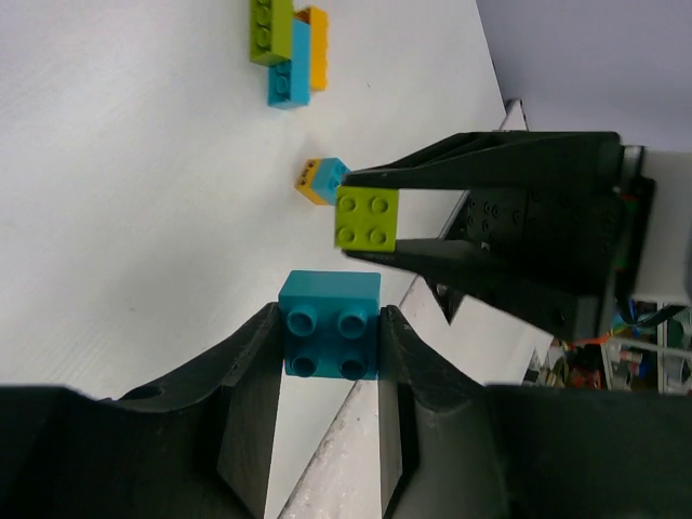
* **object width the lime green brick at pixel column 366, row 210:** 2.9cm
